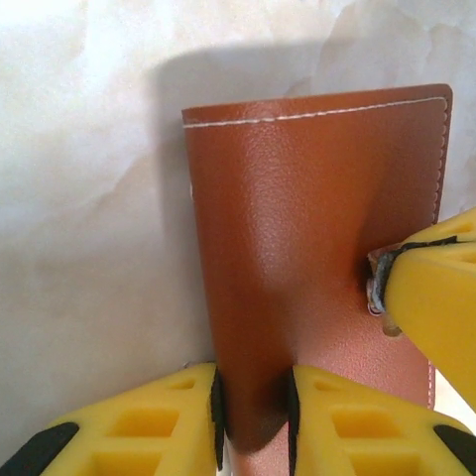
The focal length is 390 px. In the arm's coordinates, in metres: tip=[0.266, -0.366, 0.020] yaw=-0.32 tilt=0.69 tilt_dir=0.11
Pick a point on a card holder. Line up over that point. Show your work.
Card holder: pixel (308, 248)
Where the gripper would land: (255, 383)
Offset right in the picture ≈ 0.006 m
Offset up in the picture ≈ 0.035 m
Picture right, in the arm's axes = (cos(yaw), sin(yaw)) = (cos(-0.32), sin(-0.32)) = (0.949, -0.315)
Picture up, in the arm's axes = (-sin(yaw), cos(yaw)) = (0.315, 0.949)
Move = offset right × picture right + offset up × picture up = 0.006 × (0.949, -0.315) + 0.035 × (0.315, 0.949) = (0.017, 0.031) m
New position = tip + move = (0.266, -0.366) + (0.017, 0.031) = (0.283, -0.335) m
Length of the move = √(0.017² + 0.031²) = 0.035 m
Already lined up (within 0.02 m)? 0.035 ≥ 0.02, so no
